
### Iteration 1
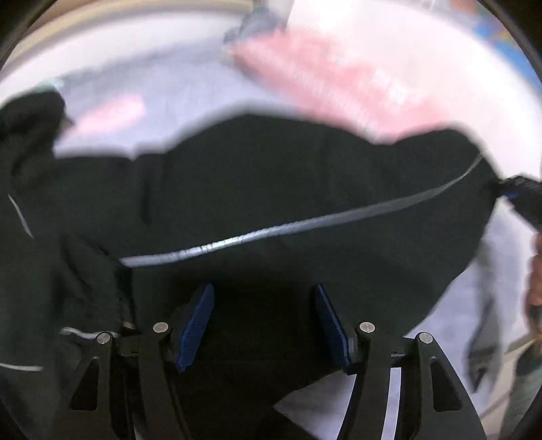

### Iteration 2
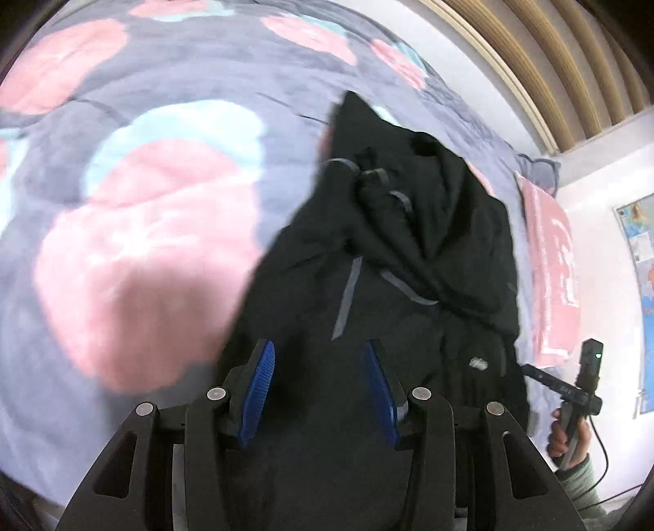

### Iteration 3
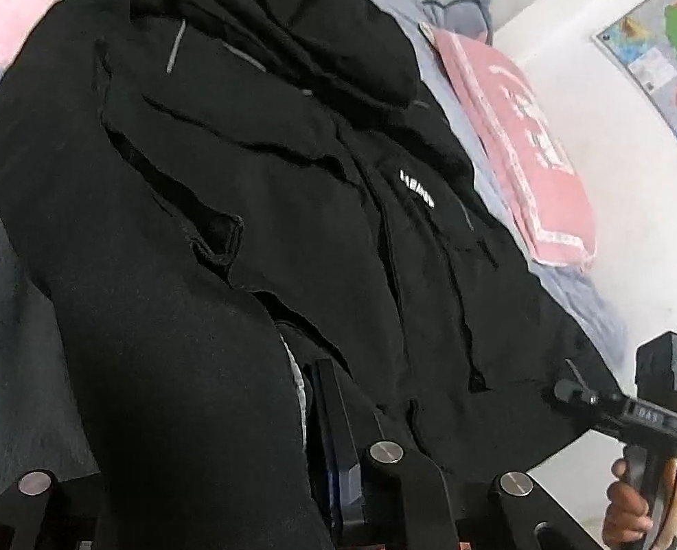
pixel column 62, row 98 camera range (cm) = 12.1
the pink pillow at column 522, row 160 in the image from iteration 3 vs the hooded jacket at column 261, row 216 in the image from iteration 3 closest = hooded jacket
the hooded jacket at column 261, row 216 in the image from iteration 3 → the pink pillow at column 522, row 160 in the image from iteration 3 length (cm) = 78.7
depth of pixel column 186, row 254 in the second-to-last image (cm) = 17.5
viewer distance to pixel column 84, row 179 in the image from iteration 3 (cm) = 10.1
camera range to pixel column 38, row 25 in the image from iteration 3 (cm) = 14.0
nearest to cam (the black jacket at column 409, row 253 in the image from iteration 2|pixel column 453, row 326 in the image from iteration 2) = black jacket at column 409, row 253 in the image from iteration 2
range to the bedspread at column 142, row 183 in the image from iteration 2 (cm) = 17.7
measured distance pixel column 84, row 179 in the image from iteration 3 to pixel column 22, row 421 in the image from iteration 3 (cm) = 7.6
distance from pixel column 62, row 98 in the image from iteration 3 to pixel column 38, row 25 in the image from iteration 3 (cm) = 7.3
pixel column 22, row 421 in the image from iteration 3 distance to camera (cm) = 9.6
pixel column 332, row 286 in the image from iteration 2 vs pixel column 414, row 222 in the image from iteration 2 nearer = pixel column 332, row 286 in the image from iteration 2
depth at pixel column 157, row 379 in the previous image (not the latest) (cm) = 14.3
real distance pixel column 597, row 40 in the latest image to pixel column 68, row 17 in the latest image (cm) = 140.6
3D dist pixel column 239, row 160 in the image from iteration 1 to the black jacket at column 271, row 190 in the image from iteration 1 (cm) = 3.6
